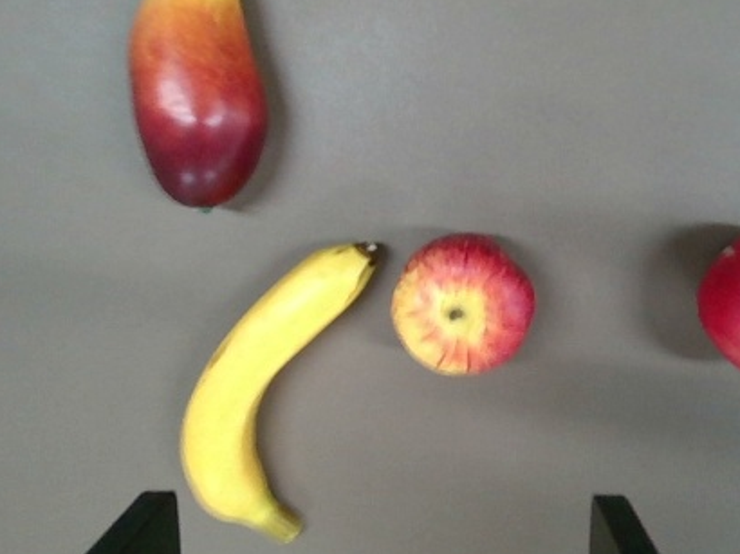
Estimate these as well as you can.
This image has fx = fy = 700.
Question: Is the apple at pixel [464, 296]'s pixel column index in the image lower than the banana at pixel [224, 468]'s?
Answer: No.

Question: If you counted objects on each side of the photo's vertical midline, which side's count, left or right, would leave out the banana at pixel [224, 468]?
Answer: Right.

